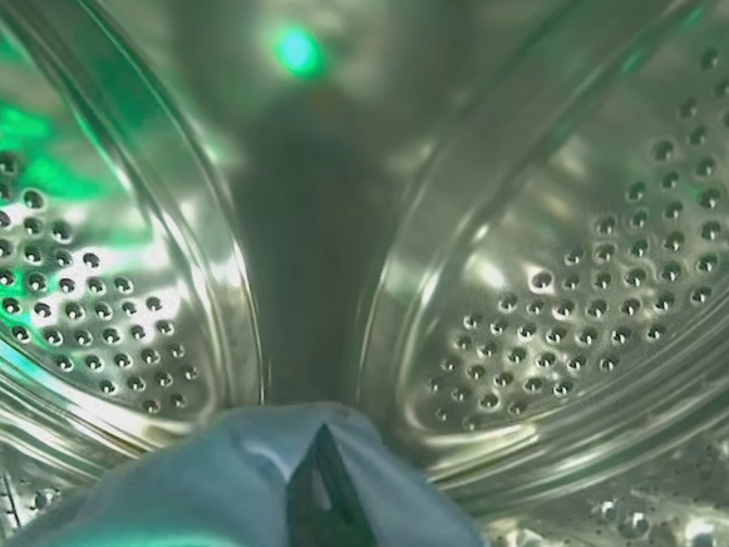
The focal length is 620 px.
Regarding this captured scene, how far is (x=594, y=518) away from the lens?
28.1 cm

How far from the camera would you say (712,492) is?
0.26 metres

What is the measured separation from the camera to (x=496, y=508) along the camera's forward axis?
299mm

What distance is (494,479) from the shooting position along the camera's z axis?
301 millimetres
